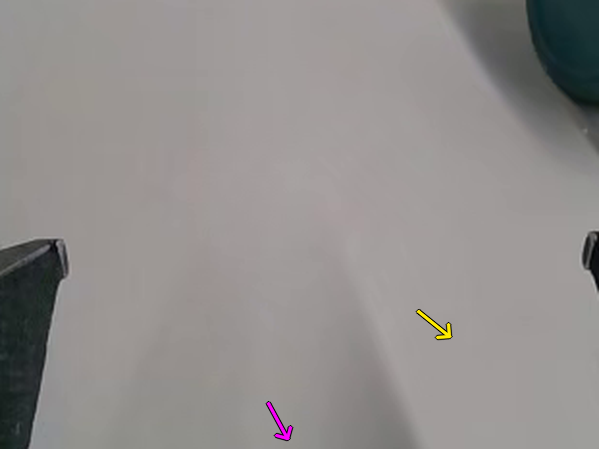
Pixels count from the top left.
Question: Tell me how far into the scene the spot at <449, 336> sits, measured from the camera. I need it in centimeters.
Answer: 15.6 centimeters

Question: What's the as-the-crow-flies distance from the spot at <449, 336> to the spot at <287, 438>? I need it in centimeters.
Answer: 4.2 centimeters

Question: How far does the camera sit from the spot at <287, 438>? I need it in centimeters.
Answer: 13.5 centimeters

